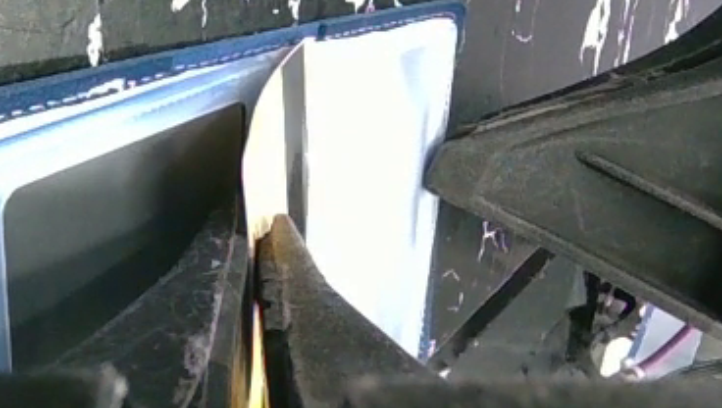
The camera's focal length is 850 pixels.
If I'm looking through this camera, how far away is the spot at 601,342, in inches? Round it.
Approx. 17 in
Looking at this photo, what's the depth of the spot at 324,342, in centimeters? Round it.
Approx. 9 cm
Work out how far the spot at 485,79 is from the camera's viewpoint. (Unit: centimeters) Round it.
Approx. 24 cm
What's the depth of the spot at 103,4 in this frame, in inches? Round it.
Approx. 5 in
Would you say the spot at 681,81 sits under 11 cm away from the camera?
No
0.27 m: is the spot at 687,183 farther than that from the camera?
No
